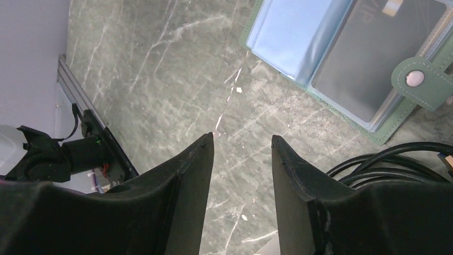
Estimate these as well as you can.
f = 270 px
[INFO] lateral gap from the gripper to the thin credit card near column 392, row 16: right by 96 millimeters
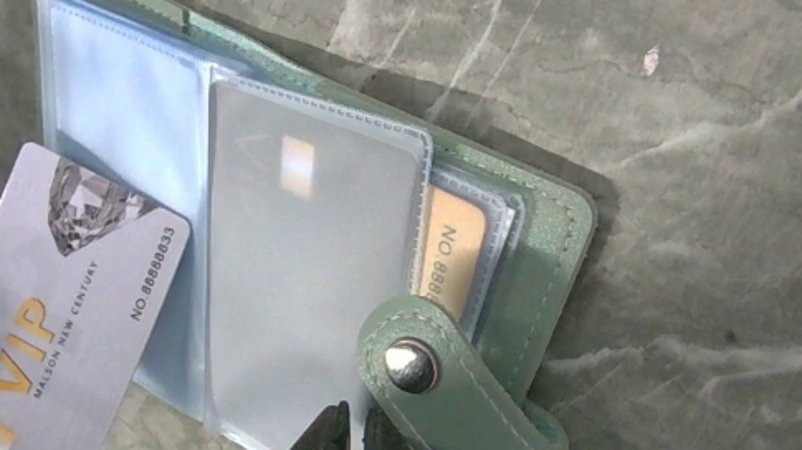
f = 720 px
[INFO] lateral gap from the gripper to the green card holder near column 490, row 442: right by 25 millimeters
